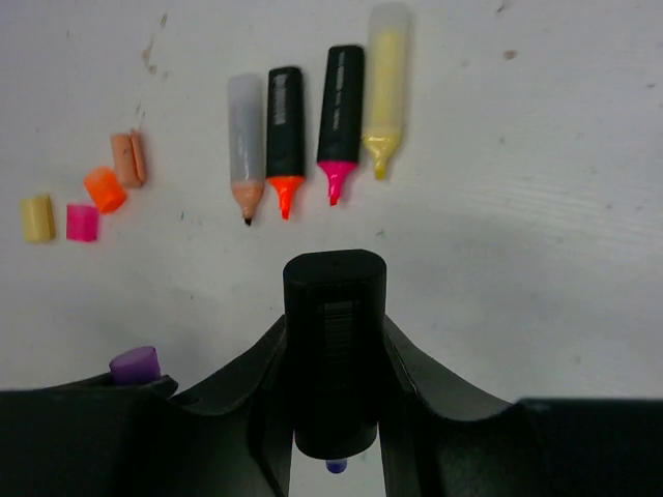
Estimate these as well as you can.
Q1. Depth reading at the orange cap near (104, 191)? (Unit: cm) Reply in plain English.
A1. From the viewpoint of this photo, the orange cap near (104, 191) is 32.4 centimeters away.

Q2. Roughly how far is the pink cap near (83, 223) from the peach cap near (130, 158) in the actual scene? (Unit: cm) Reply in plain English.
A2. The pink cap near (83, 223) and the peach cap near (130, 158) sit about 7.9 centimeters from each other.

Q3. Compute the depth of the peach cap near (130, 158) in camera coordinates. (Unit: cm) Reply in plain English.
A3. The z-distance from the camera to the peach cap near (130, 158) is 30.8 centimeters.

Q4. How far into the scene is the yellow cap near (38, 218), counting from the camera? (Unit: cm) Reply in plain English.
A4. Measured from the camera, the yellow cap near (38, 218) is 35.4 centimeters away.

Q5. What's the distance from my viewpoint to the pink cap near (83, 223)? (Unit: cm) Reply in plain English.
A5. The pink cap near (83, 223) sits 33.9 centimeters from the camera.

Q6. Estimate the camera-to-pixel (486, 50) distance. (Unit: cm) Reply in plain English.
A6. Relative to the camera, pixel (486, 50) sits at a depth of 23.0 centimeters.

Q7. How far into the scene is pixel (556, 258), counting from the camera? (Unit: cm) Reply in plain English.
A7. Measured from the camera, pixel (556, 258) is 22.5 centimeters away.

